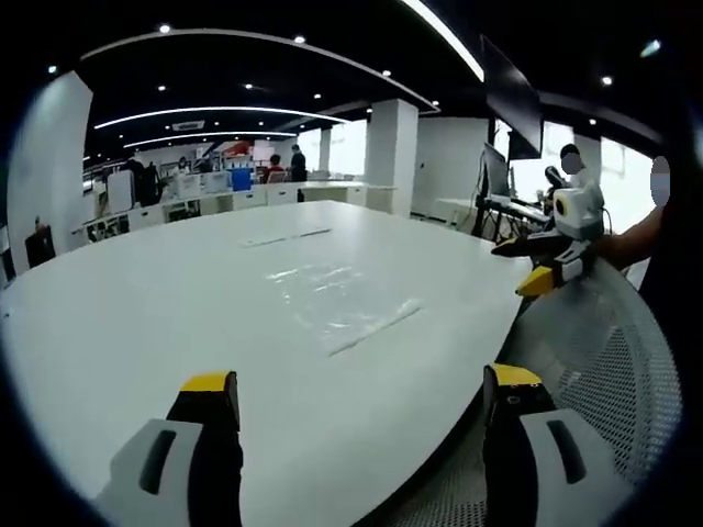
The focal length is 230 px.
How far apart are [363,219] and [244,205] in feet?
5.78

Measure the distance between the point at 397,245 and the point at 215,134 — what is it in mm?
6282

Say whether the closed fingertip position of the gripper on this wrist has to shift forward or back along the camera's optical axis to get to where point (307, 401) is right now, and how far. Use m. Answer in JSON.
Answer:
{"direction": "forward", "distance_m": 0.062}

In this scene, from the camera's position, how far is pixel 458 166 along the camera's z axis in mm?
4234

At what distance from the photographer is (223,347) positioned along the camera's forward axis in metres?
0.23

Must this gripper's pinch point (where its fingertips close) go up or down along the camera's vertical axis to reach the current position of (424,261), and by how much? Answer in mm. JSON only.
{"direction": "up", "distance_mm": 55}

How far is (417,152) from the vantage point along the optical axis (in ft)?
15.90

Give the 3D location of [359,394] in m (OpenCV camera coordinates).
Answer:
(0.002, 0.126, 0.199)

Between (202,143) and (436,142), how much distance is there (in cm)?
572.0

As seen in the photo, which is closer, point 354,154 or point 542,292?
point 542,292

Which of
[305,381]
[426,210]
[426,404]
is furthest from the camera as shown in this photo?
[426,210]

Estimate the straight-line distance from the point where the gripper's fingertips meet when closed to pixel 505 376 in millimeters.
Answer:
83

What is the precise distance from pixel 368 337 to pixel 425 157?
5318mm

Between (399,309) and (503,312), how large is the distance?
19.0cm

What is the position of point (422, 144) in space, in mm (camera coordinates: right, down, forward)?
(1486, -2746, 4712)

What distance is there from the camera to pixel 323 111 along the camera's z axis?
485.7 centimetres

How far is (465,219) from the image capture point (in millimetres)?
2231

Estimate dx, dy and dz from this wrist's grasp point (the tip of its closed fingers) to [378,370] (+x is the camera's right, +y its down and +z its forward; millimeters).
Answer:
(25, 65, 107)

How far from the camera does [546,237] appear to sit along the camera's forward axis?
26.8 centimetres

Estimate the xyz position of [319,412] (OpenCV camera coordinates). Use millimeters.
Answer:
(-35, 133, 176)

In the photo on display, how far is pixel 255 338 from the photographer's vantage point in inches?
10.18

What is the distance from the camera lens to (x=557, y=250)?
0.25 m

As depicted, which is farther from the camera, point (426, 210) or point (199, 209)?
point (426, 210)

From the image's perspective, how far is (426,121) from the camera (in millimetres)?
4512

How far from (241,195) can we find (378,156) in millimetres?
3044

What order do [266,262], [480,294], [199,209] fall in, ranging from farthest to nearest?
[199,209]
[266,262]
[480,294]
